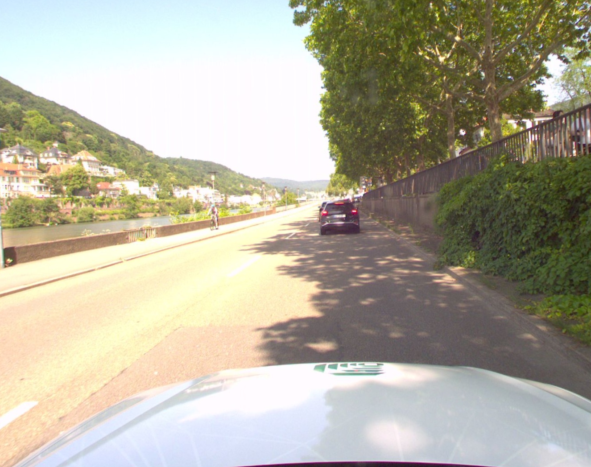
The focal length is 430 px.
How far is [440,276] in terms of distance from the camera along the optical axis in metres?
8.15

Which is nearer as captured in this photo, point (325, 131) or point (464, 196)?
point (464, 196)

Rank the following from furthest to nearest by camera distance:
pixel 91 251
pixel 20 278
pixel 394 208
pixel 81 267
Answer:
pixel 394 208 → pixel 91 251 → pixel 81 267 → pixel 20 278

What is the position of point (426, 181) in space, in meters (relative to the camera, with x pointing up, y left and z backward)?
(2.07, -5.39, -16.92)

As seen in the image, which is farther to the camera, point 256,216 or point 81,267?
point 256,216

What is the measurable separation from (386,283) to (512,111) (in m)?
26.8

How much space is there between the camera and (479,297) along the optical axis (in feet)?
20.6

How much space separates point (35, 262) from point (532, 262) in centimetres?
1437

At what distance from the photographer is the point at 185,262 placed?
43.4 feet

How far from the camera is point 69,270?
1276 cm

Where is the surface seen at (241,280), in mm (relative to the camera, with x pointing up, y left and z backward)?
(-904, 1020, -8940)

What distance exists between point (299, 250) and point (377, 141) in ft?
61.3

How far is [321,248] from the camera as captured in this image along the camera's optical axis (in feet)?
46.1

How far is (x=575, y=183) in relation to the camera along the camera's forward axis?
4.77 m

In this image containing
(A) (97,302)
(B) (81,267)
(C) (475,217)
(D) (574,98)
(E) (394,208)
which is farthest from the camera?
(D) (574,98)

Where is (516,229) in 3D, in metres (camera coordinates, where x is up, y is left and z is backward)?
(0.06, -3.67, -6.78)

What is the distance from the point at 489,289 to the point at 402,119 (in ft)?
81.5

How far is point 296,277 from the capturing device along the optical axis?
9.05 metres

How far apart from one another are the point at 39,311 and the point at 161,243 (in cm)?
1264

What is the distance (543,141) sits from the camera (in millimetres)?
6824

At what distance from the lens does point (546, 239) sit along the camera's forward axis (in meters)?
6.42

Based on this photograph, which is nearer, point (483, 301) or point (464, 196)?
point (483, 301)

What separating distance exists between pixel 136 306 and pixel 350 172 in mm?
66214
